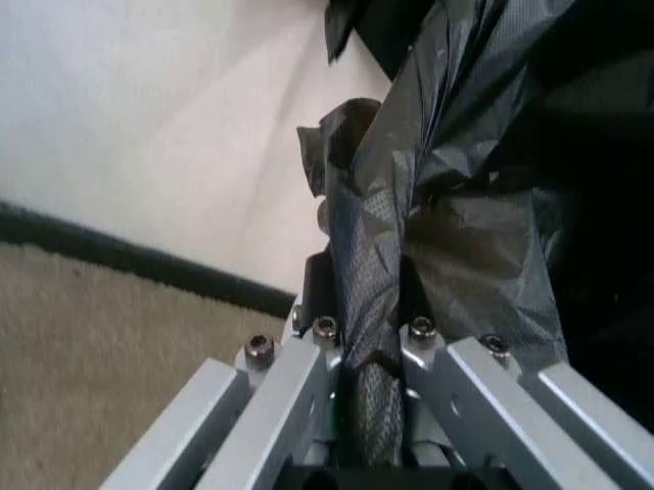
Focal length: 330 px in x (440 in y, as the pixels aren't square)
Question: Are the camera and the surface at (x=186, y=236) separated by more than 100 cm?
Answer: no

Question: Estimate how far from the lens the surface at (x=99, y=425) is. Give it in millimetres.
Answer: 399 mm

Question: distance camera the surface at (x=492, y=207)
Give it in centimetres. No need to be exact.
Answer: 15 cm

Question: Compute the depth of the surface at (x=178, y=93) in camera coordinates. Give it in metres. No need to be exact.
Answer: 0.38 m

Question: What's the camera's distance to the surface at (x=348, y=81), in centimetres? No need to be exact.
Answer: 40 cm

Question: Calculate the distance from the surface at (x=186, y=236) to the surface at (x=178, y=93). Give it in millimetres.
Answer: 171 mm

